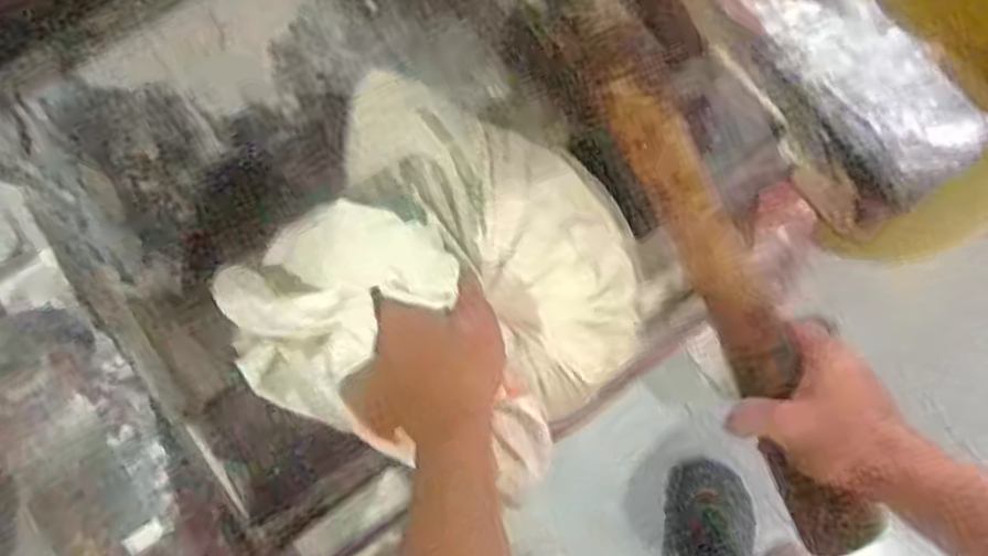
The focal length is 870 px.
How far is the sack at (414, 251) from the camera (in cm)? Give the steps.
Opposite edges: (221, 269), (519, 492)
True size: about 26.6 cm
Size in the image = sqrt((519 - 221)^2 + (492 - 269)^2) = 372 px
Depth = focal length * true size / size in the image = 870 * 26.6 / 372 = 62.2 cm
